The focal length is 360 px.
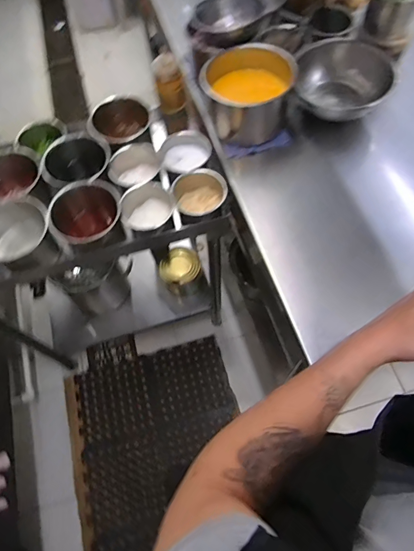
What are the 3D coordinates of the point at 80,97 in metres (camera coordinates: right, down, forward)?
(-0.748, -1.052, 2.197)

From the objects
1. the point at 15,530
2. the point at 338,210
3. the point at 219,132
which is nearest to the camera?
the point at 338,210

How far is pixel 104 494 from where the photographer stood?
1.23 m

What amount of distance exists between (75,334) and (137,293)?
1.057 feet

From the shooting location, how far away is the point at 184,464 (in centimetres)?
125.5

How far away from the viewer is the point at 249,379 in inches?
56.43

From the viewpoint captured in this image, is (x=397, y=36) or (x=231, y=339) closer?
(x=397, y=36)

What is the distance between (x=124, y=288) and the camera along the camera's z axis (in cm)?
136.7

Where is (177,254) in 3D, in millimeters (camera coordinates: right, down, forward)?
(-109, -78, 1345)

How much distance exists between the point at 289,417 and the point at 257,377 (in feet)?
3.73

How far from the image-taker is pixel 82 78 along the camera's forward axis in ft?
7.29

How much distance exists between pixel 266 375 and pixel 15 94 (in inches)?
73.88

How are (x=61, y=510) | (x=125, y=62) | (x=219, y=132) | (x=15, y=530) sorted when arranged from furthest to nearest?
(x=125, y=62), (x=61, y=510), (x=15, y=530), (x=219, y=132)

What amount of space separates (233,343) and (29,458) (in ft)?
2.77

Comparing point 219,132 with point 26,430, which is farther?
point 26,430

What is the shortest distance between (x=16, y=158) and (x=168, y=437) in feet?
3.33

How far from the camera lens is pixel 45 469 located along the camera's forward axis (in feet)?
4.15

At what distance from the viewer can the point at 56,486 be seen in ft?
4.14

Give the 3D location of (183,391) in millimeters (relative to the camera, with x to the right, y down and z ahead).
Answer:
(-89, 445, 1378)

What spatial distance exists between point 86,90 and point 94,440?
195.2cm

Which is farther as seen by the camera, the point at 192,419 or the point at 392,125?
the point at 192,419

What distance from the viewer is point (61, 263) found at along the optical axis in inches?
34.55

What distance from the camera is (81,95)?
86.76 inches
